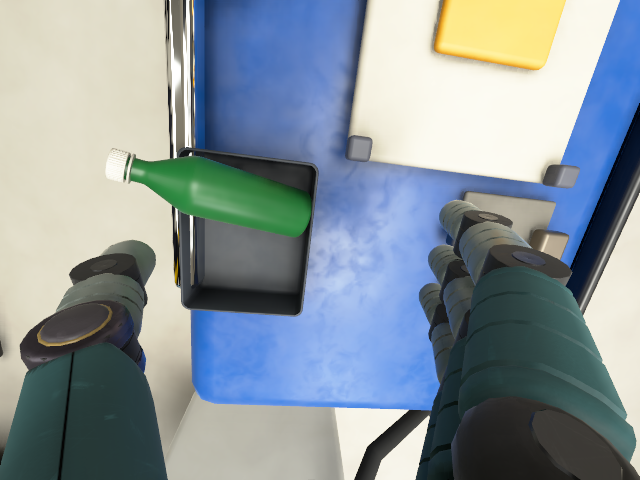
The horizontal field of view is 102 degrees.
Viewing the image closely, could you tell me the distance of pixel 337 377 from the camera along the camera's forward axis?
16.59 inches

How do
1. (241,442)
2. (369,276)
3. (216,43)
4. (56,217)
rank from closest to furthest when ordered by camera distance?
1. (216,43)
2. (369,276)
3. (241,442)
4. (56,217)

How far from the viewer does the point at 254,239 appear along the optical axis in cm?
33.7

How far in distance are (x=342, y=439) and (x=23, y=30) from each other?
7.233ft

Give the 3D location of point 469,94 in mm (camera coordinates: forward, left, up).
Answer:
(280, -160, 156)

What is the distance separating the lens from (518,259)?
10.6 cm

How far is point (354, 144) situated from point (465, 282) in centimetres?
17.2

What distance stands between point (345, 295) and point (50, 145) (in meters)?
1.24

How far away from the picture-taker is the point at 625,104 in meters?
0.33

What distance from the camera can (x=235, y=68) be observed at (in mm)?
288

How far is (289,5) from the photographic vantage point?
0.903ft

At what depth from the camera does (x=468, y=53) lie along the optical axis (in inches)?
10.18

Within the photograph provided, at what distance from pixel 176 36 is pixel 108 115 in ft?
3.17

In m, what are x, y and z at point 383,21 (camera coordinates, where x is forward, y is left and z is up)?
(0.256, -0.062, 0.214)

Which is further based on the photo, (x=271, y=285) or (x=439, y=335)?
(x=271, y=285)

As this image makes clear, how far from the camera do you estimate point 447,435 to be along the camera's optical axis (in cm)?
8.5

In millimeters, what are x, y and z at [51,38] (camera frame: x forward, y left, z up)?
(861, 884, 664)

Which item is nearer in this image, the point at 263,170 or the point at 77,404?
the point at 77,404

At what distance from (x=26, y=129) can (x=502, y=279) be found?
1449 millimetres

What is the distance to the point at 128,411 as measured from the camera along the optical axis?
8.3cm

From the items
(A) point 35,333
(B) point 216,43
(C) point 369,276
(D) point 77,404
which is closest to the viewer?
(D) point 77,404

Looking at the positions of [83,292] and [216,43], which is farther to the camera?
[216,43]

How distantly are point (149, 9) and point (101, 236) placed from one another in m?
0.83
